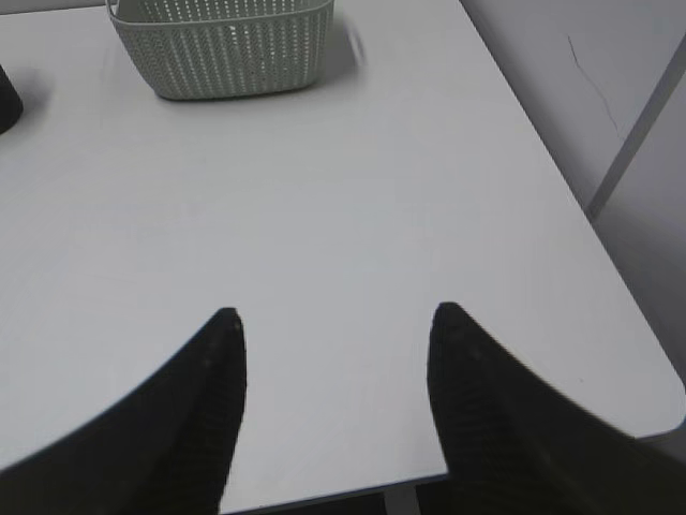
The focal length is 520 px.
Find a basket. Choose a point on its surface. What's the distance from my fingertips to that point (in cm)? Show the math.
Where the fingertips would meet: pixel (340, 348), depth ≈ 12.1 cm
Basket: pixel (194, 48), depth ≈ 47.5 cm
Ahead = object depth - fingertip depth = 47.5 - 12.1 = 35.4 cm
Right of the fingertips ≈ -13.4 cm
Down from the fingertips ≈ -19.5 cm
Distance = sqrt(ahead^2 + right^2 + down^2) = sqrt(35.4^2 + (-13.4)^2 + (-19.5)^2) = 42.6 cm
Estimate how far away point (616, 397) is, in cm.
34.7
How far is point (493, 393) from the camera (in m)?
0.083
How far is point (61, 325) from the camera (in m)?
0.377
